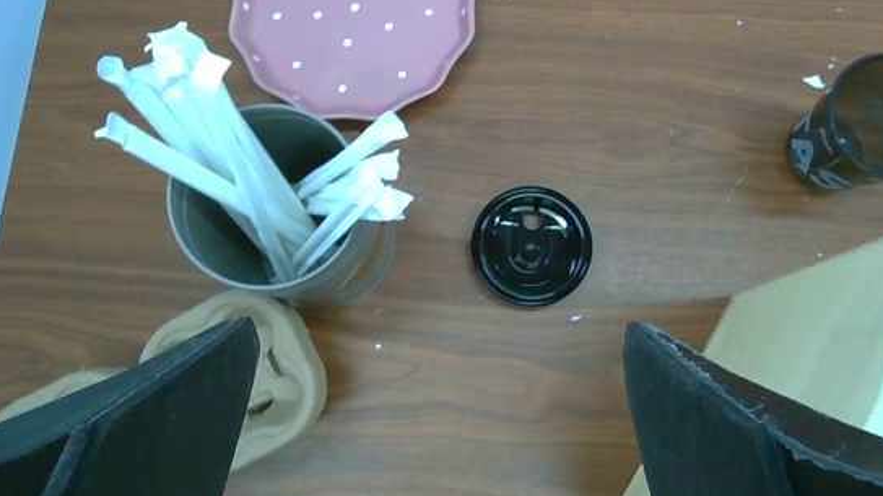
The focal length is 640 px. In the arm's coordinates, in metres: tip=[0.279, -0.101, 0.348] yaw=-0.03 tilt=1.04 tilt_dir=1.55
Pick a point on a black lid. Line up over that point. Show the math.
Black lid: pixel (532, 236)
Where the gripper would land: (459, 354)
Offset right in the picture: about 0.055 m
Offset up in the picture: about 0.089 m
Picture right, in the arm's axes = (cos(yaw), sin(yaw)) = (cos(-0.03), sin(-0.03)) = (1.000, -0.030)
Picture up, in the arm's axes = (-sin(yaw), cos(yaw)) = (0.030, 1.000)
Move = offset right * picture right + offset up * picture up = 0.055 * (1.000, -0.030) + 0.089 * (0.030, 1.000) = (0.058, 0.087) m
New position = tip + move = (0.279, -0.101) + (0.058, 0.087) = (0.337, -0.014) m
Length of the move = sqrt(0.058^2 + 0.087^2) = 0.105 m
Lined up to begin with (within 0.02 m)? 0.105 >= 0.02, so no
